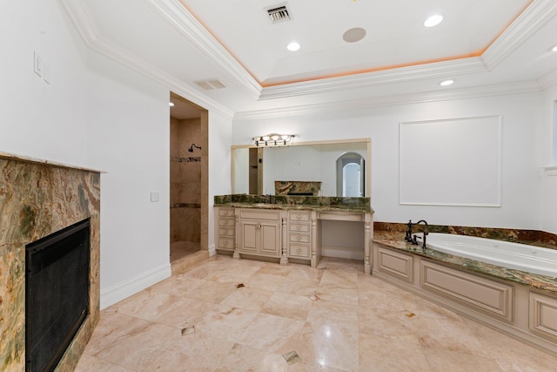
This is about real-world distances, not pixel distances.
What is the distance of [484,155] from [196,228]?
4901 millimetres

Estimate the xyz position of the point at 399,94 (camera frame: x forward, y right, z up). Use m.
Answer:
(3.40, 1.76, 1.33)

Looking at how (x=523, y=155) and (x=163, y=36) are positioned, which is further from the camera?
(x=523, y=155)

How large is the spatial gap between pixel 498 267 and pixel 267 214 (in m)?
2.68

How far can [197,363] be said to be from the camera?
1587 millimetres

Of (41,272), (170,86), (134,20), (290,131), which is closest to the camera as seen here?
(41,272)

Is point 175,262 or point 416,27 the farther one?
point 175,262

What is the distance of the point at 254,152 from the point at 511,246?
152 inches

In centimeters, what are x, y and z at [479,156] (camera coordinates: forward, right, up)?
(322, 278, 41)

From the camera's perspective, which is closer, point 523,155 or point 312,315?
point 312,315

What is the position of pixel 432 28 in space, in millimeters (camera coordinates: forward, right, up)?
(2400, 1580, 1620)

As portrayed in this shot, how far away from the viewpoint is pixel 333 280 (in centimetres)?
297

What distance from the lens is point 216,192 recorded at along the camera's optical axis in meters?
4.01

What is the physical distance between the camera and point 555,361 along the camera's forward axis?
1.66 m

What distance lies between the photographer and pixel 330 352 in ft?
5.57

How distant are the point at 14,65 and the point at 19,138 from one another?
1.24 feet

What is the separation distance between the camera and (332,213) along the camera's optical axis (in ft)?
11.1

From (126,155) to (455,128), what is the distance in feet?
13.9

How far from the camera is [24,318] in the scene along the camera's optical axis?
1057mm

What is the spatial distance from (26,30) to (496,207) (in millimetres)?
4904

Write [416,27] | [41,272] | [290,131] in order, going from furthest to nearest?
[290,131] → [416,27] → [41,272]

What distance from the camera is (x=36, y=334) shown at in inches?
47.4

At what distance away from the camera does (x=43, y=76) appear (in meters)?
1.48
